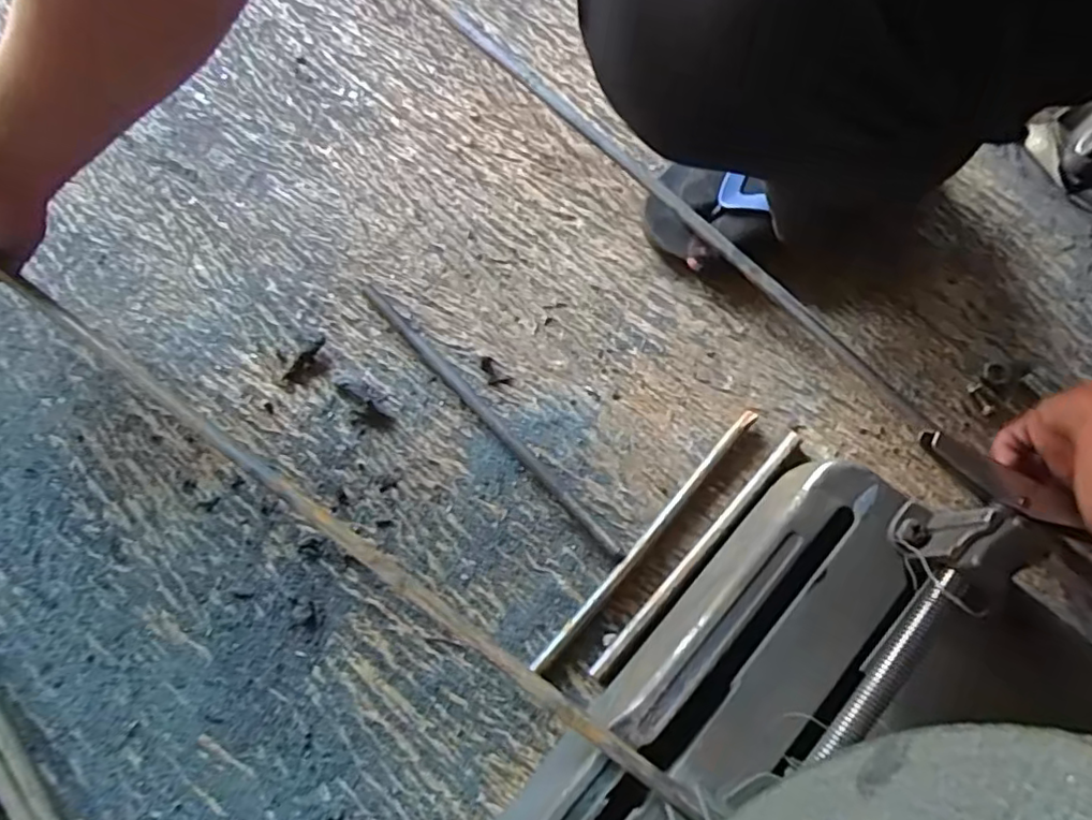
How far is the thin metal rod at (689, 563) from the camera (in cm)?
47.1
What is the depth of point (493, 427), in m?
0.49
